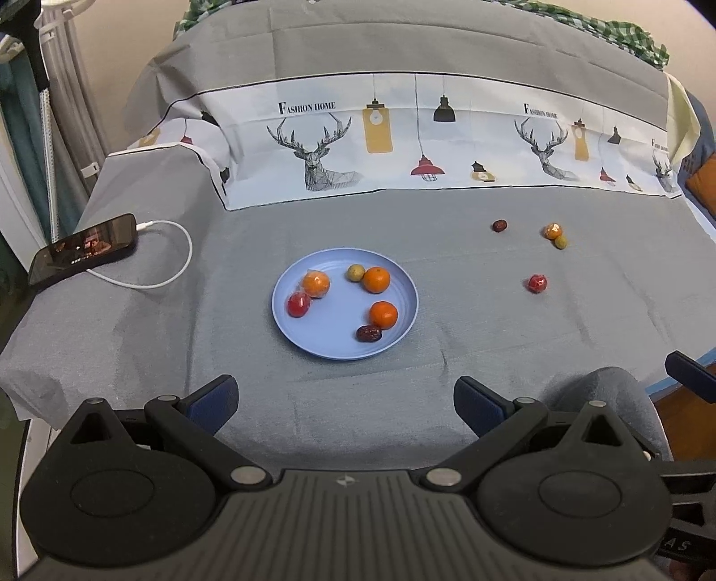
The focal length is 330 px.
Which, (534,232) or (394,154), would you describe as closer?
(534,232)

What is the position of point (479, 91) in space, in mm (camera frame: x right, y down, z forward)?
(322, -510, 662)

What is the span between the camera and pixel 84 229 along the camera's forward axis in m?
0.35

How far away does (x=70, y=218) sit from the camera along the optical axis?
0.67 m

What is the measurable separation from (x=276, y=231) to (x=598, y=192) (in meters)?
0.86

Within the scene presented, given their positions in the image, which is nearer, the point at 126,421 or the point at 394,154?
the point at 126,421

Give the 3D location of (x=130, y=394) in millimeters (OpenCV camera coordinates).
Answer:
(-210, 93, 261)

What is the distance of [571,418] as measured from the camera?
8.1 cm

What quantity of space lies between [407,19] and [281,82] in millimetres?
331

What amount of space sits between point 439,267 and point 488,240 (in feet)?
0.44

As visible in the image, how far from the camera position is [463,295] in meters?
0.49

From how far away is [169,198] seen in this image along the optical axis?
0.43 meters

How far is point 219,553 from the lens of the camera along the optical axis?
3.7 cm

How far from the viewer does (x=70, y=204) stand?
0.66 metres

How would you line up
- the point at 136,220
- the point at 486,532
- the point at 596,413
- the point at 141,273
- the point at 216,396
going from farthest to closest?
the point at 136,220 → the point at 141,273 → the point at 216,396 → the point at 596,413 → the point at 486,532

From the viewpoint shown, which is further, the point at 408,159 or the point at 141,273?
the point at 408,159

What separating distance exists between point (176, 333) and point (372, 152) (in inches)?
22.66

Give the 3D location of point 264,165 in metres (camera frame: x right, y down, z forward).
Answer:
(-0.190, -0.297, 0.691)

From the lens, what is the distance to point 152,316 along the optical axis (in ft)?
1.10

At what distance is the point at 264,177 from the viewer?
0.69 m

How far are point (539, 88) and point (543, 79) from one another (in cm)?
3.0

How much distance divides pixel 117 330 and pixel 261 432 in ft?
0.65

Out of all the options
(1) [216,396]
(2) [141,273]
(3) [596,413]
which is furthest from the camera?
(2) [141,273]
